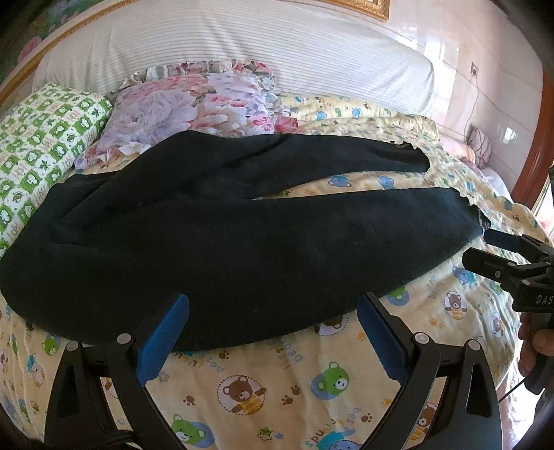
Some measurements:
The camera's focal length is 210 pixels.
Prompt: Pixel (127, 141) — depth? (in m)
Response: ~0.309 m

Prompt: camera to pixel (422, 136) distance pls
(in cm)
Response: ~49.5 cm

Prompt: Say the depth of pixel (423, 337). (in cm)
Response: ~6.2 cm

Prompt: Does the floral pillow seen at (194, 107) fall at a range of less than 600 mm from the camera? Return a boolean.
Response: true

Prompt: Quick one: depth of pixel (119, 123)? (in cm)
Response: ~30.4 cm

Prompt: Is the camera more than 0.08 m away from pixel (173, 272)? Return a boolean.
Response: true

